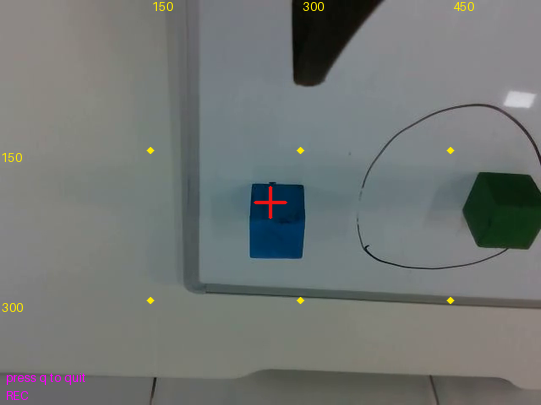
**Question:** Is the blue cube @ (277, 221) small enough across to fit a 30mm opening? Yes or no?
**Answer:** no

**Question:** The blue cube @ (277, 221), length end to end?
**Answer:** 70mm

